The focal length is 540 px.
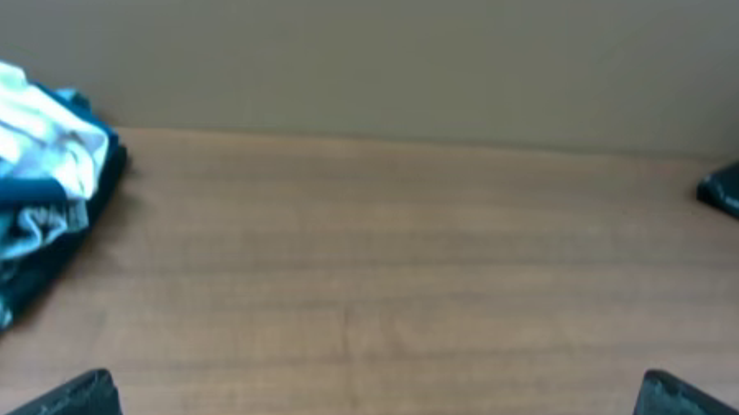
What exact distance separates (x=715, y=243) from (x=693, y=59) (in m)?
0.24

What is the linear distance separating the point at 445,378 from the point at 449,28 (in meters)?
0.38

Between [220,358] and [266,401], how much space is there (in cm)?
4.5

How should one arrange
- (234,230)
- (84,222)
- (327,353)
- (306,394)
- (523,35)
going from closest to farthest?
1. (306,394)
2. (327,353)
3. (84,222)
4. (234,230)
5. (523,35)

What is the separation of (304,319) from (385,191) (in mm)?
201

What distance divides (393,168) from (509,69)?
0.18 m

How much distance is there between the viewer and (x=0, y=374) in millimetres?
314

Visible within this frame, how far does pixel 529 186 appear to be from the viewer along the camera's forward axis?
1.972 feet

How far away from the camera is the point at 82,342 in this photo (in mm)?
342

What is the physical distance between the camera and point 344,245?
46.4cm

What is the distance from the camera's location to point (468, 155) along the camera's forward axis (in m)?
0.65

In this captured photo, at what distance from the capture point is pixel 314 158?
58.3cm

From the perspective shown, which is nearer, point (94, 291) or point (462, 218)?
point (94, 291)

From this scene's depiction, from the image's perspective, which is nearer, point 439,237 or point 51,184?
point 51,184

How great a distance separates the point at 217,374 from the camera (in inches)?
13.23

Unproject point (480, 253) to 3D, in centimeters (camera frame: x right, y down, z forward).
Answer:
(10.1, 4.2, 48.2)

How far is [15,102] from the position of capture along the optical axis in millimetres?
376

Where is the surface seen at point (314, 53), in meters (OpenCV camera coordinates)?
(-0.058, -0.165, 0.571)

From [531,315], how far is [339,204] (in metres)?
0.20

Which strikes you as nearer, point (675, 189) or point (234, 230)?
point (234, 230)

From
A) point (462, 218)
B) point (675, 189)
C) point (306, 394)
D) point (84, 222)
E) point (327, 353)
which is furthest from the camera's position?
point (675, 189)

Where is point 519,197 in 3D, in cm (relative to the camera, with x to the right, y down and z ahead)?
(16.4, -1.1, 57.6)

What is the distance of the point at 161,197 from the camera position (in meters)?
0.48
